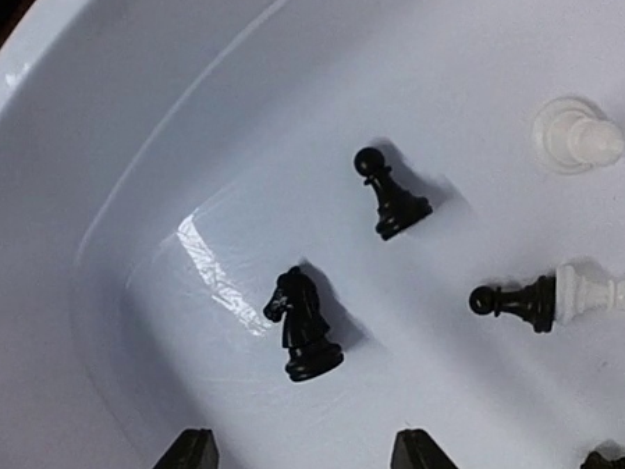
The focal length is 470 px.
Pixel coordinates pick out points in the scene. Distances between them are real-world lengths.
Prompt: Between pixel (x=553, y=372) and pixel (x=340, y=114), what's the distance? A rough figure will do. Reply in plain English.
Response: Measured in 3D, the distance from pixel (x=553, y=372) to pixel (x=340, y=114) is 0.10m.

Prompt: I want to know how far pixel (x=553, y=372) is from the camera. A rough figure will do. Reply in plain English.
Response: The depth of pixel (x=553, y=372) is 0.13m.

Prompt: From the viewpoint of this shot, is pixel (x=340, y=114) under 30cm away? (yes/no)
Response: yes

